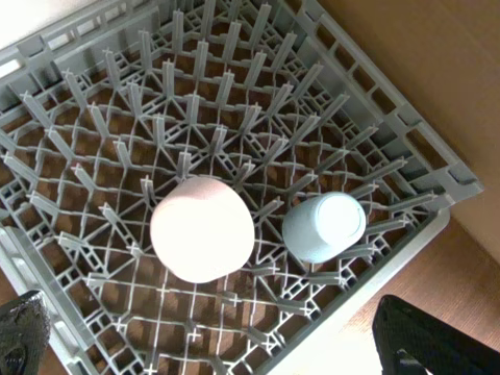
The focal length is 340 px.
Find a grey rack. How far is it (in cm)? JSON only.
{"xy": [159, 92], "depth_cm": 49.3}
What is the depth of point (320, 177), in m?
0.490
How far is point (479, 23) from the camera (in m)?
0.324
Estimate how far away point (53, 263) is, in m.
0.425
